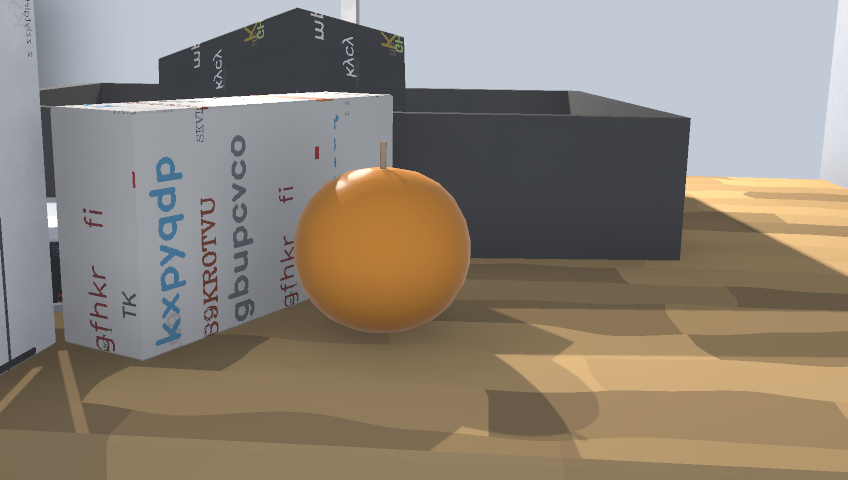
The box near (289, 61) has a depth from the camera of 559 millimetres.
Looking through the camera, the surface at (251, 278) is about 363 millimetres away.
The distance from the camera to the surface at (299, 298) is 393 millimetres.
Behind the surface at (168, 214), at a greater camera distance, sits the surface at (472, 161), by 155 millimetres.
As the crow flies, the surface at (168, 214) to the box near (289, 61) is 259 millimetres.
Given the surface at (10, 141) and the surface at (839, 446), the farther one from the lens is the surface at (10, 141).
